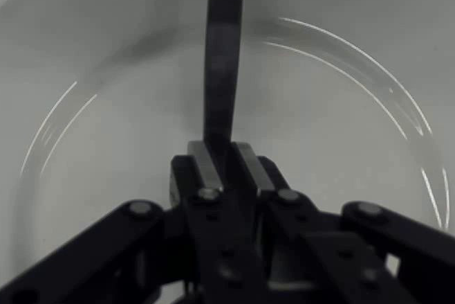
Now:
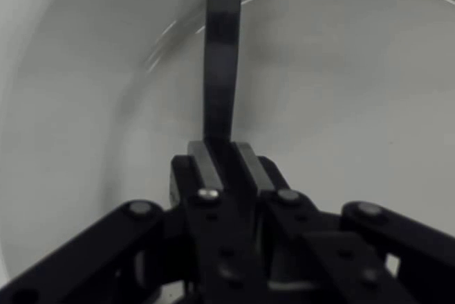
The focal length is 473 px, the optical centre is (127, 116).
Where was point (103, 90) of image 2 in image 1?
[10, 144]
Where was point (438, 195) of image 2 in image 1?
hidden
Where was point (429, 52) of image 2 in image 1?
[308, 106]
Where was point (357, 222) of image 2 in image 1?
on the gripper
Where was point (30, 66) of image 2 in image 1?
out of view
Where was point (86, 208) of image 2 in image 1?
out of view
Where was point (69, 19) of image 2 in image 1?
out of view
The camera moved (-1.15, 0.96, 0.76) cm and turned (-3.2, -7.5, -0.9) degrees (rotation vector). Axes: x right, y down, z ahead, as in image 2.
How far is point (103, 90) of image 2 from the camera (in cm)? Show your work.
Same point in image 1: (10, 144)
Lens distortion: small
Without the rotation = (10, 144) rotated by (3.2, 7.5, 0.9) degrees = (74, 116)
Disparity in x = 74 − 103 = -29 px
Pixels from centre = 74 − 127 = -53 px
Depth = (focal length × move right − pixels from centre × move ahead) / disparity = (473 × (-1.15) − (-53) × 0.76) / (-29) = (-543.95 − (-40.28)) / (-29) = -503.67 / (-29) = 17.4 cm
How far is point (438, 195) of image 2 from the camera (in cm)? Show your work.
Same point in image 1: hidden, so can't triangulate
Estimated depth ≈ 17.6 cm
